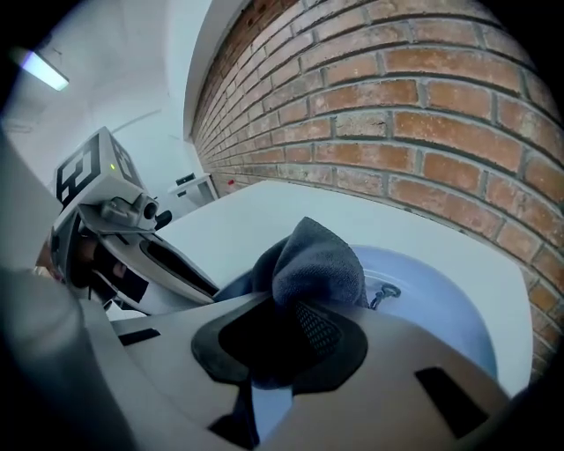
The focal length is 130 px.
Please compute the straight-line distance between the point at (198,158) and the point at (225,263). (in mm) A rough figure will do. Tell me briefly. About 2396 millimetres, straight-line.
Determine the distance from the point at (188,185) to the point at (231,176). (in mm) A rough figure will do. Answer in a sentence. I get 963 millimetres.
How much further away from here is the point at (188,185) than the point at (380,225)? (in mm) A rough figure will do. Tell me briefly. About 1242 millimetres further away.
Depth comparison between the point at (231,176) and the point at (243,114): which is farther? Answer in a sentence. The point at (231,176) is the farther one.
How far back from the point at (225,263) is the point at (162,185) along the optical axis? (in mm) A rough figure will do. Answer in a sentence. The point at (162,185) sits 1506 millimetres further back.
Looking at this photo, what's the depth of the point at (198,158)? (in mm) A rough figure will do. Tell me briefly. Around 1850 millimetres.
